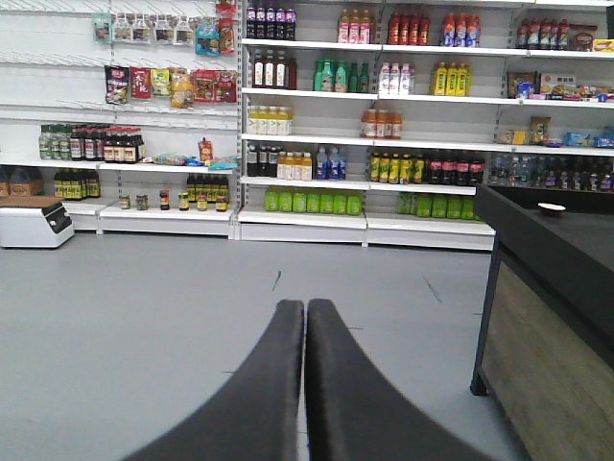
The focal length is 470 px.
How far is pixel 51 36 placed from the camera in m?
3.339

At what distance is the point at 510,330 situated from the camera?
143.0 cm

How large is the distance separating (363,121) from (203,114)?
1.149 m

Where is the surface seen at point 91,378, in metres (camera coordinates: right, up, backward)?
(-0.748, -0.570, -1.691)

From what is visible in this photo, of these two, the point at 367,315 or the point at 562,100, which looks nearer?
the point at 367,315

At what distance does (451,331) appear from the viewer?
7.019ft

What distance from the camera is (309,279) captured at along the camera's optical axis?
2.633 m

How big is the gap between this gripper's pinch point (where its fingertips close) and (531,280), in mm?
1353

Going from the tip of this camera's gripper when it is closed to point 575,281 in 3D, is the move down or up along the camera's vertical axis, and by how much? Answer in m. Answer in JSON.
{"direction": "down", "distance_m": 0.103}

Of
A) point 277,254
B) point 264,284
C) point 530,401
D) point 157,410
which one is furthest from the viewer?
point 277,254

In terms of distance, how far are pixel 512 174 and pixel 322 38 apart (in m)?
1.599

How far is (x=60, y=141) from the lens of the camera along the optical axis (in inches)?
129.88

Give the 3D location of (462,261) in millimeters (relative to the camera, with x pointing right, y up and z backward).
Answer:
(1009, -285, -3038)

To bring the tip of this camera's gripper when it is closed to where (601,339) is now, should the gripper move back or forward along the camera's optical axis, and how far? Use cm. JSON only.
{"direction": "forward", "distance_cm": 86.5}

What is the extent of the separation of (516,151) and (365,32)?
1.262m

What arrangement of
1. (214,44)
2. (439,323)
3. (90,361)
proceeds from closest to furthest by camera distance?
(90,361) → (439,323) → (214,44)

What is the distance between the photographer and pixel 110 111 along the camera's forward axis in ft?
11.378

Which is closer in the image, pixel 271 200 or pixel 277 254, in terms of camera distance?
pixel 277 254

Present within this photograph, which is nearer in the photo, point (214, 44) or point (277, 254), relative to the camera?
point (277, 254)

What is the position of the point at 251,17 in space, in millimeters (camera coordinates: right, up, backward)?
(-332, 1259, -3015)

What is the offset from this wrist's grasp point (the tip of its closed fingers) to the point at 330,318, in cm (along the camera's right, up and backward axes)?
(0.6, 0.8, 1.5)

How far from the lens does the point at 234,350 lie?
1.914 m

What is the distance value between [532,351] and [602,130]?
2733 millimetres

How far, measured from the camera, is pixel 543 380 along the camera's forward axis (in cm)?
121.4

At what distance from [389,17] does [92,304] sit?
2.532 metres

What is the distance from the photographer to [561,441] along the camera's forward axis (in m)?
1.106

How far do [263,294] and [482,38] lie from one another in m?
2.275
